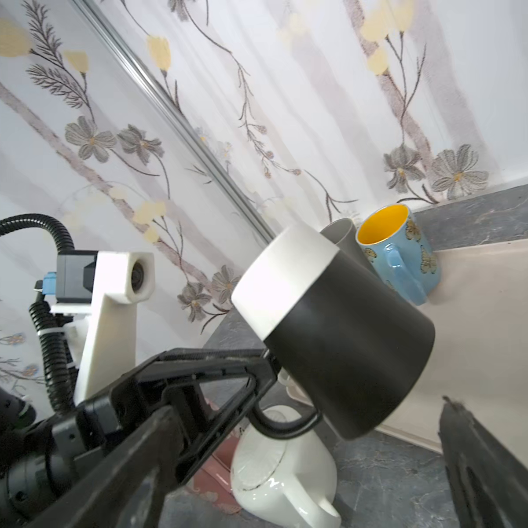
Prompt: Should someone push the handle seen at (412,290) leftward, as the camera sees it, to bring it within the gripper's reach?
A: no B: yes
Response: B

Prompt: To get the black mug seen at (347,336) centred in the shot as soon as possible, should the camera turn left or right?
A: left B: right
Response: B

